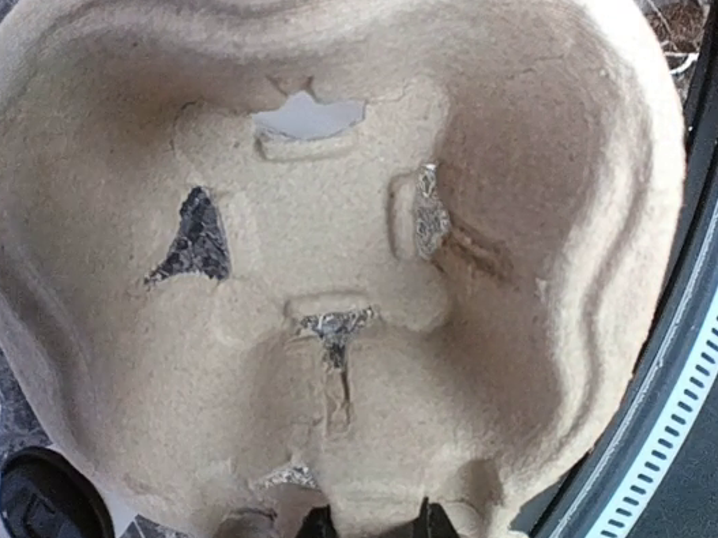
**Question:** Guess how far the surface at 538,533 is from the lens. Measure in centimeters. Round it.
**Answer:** ~31 cm

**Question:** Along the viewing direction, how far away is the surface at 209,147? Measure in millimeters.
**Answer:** ~86 mm

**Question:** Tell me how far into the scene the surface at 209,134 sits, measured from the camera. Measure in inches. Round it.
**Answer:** ~3 in

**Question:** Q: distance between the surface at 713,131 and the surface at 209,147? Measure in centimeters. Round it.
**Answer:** ~40 cm

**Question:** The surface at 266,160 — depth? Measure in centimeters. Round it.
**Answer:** ~9 cm

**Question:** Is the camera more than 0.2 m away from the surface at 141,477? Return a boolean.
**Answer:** false

